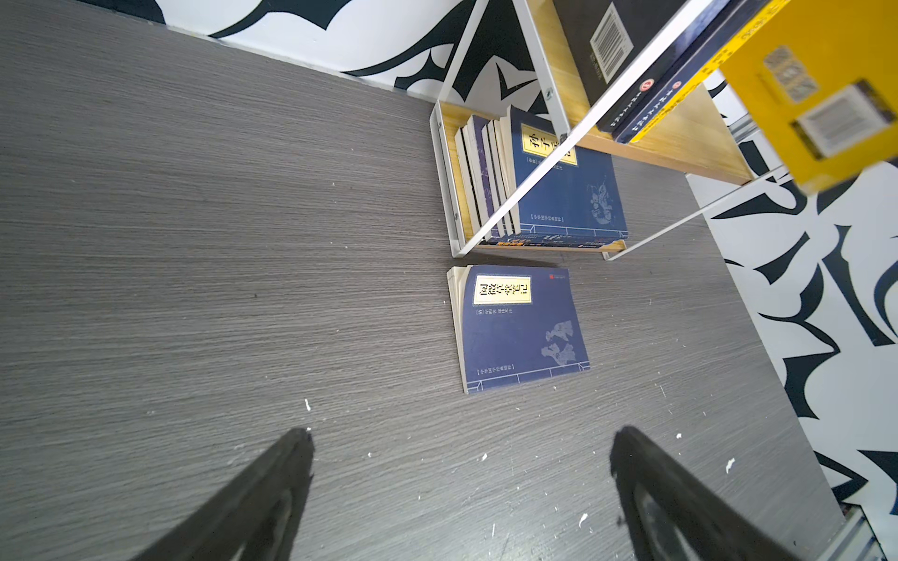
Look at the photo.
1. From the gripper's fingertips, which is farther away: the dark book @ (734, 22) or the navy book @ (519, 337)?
navy book
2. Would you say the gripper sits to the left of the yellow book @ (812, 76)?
yes
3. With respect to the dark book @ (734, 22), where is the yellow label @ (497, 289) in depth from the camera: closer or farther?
farther
